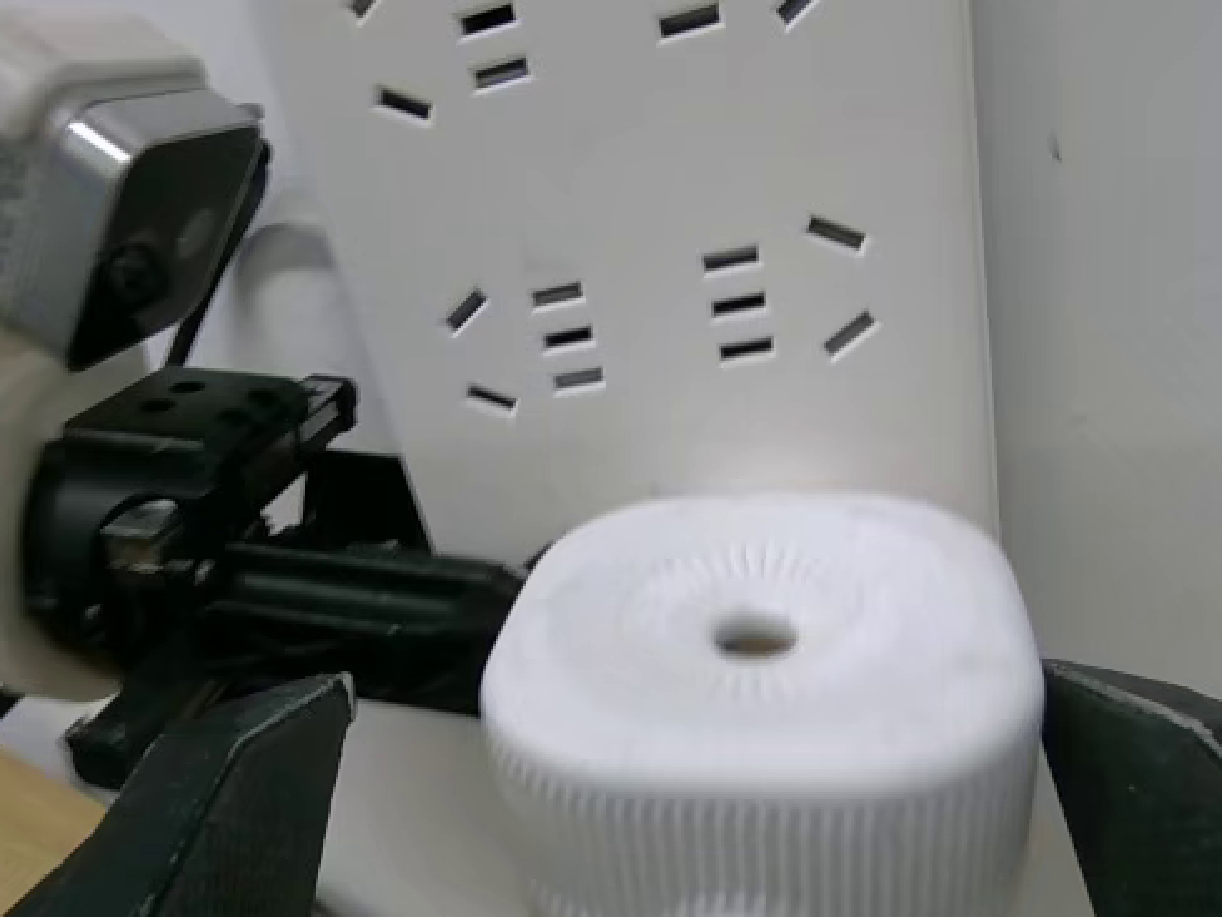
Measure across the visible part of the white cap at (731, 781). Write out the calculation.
True size ≈ 4.9 cm
Opposite edges: (499, 781), (1032, 781)
Size in pixels = 1032 - 499 = 533 px
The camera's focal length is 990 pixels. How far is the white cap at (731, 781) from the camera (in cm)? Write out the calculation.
Distance from the camera = focal length * true size / size in pixels = 990 * 4.9 / 533 = 9.1 cm
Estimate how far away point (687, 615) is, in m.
0.11
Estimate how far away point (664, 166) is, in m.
0.12
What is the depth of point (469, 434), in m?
0.15
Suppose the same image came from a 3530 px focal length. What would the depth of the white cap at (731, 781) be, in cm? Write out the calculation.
Distance from the camera = focal length * true size / size in pixels = 3530 * 4.9 / 533 = 32.5 cm
